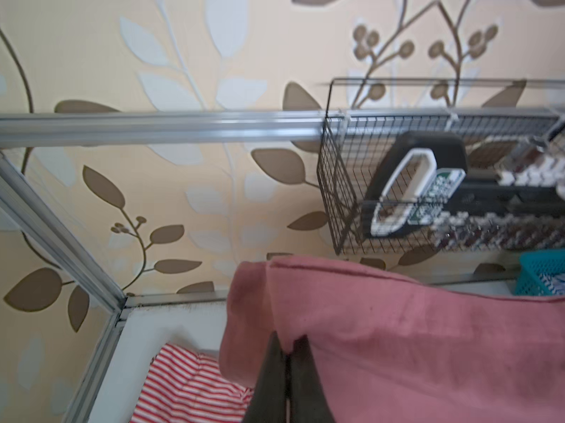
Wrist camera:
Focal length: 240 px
Of the two, the point at (x=512, y=73) and the point at (x=19, y=18), the farther is the point at (x=512, y=73).
A straight line from the point at (x=457, y=50) to the point at (x=159, y=52) would be 14.6in long.
Relative to the camera, the point at (x=275, y=39) sits at a depth of 11.1in.
